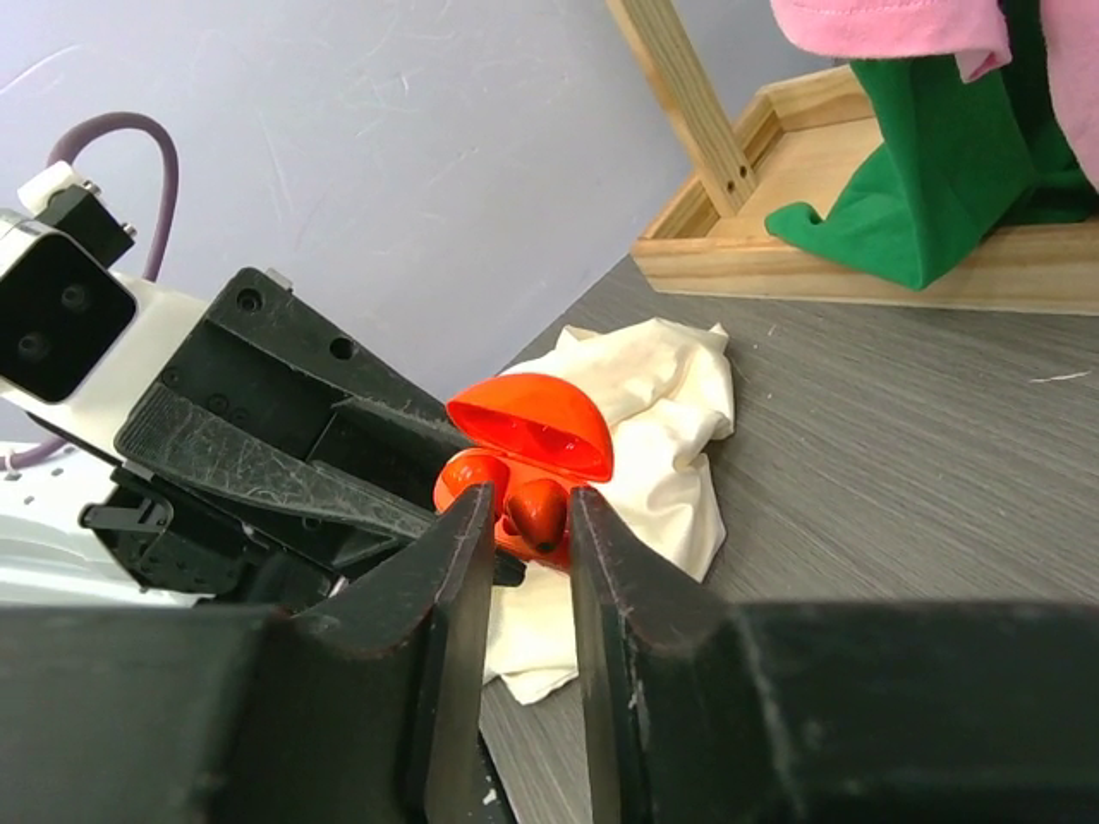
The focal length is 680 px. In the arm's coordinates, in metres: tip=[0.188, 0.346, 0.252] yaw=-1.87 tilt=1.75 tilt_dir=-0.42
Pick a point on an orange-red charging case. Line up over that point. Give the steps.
Orange-red charging case: at (533, 421)
Spot straight below the gripper: below the image
Gap right in the image ~ 0.007 m
Gap up in the image ~ 0.015 m
Image right, in the arm's axes = (cos(yaw), sin(yaw)) = (cos(-1.87), sin(-1.87)) = (-0.295, -0.956)
Image up, in the arm's axes = (-sin(yaw), cos(yaw)) = (0.956, -0.295)
Move = gap right * image right + gap up * image up = 0.007 * (-0.295, -0.956) + 0.015 * (0.956, -0.295) = (0.012, -0.011) m
Target = tip + move = (0.188, 0.346) + (0.012, -0.011) = (0.200, 0.335) m
Distance to move = sqrt(0.012**2 + (-0.011)**2) = 0.016 m
Lined up before moving (within 0.02 m)? 0.016 < 0.02, so yes
